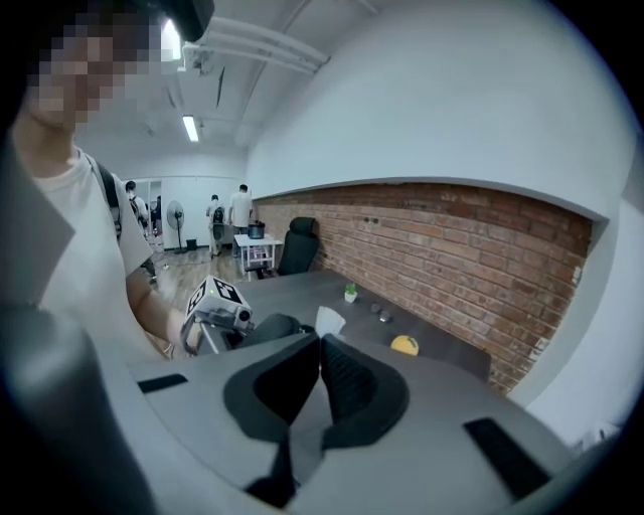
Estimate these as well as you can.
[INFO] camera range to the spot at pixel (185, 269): 244.5 centimetres.
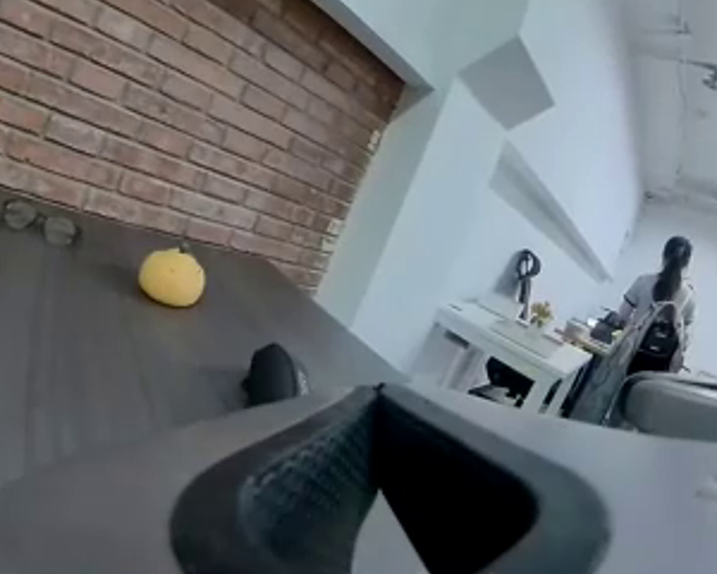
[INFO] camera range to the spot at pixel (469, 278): 187.4 centimetres.
